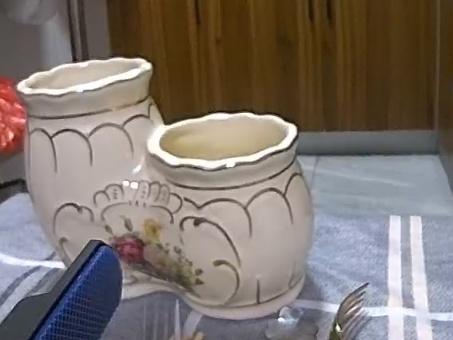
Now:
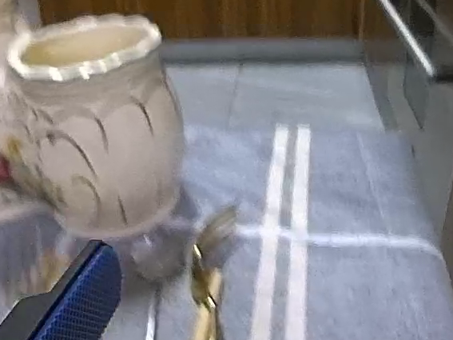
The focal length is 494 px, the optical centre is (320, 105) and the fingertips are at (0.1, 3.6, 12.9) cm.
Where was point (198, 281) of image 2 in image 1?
out of view
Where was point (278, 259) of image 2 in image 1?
[405, 335]
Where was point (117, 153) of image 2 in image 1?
[261, 239]
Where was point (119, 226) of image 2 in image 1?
[251, 305]
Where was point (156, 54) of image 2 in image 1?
[293, 147]
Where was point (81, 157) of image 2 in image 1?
[227, 242]
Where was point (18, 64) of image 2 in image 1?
[160, 151]
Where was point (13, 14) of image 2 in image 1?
[148, 104]
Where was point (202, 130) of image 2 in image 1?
[322, 219]
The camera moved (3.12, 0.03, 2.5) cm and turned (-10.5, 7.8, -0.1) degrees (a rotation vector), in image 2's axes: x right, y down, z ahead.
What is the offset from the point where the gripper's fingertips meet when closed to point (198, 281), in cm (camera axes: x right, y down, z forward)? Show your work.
In image 1: out of view, so can't triangulate
Depth ≈ 21.3 cm
Right of the camera ≈ -5.6 cm
Down from the camera ≈ 8.2 cm
Offset = (right, down, depth) − fingertips = (-5.6, 8.2, 21.3) − (0.1, 3.6, 12.9) = (-5.7, 4.6, 8.4) cm
Between the fingers? no
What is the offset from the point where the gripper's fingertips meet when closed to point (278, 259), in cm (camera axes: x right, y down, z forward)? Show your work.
In image 1: (405, 335)
Lens distortion: too large to triangulate
Depth ≈ 23.1 cm
Right of the camera ≈ -2.1 cm
Down from the camera ≈ 7.5 cm
Offset = (right, down, depth) − fingertips = (-2.1, 7.5, 23.1) − (0.1, 3.6, 12.9) = (-2.2, 3.9, 10.2) cm
Between the fingers? no
